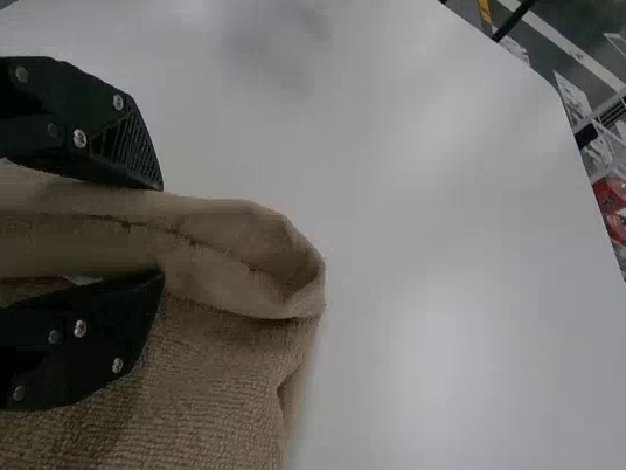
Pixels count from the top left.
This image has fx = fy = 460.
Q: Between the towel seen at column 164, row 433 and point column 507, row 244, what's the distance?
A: 34.5 cm
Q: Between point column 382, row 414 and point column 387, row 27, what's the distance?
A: 48.4 cm
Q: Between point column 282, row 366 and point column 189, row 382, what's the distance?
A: 4.8 cm
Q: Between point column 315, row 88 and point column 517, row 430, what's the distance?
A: 31.8 cm
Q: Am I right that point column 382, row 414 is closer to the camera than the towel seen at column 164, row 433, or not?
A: No
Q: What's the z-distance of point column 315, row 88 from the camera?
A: 41.9 cm
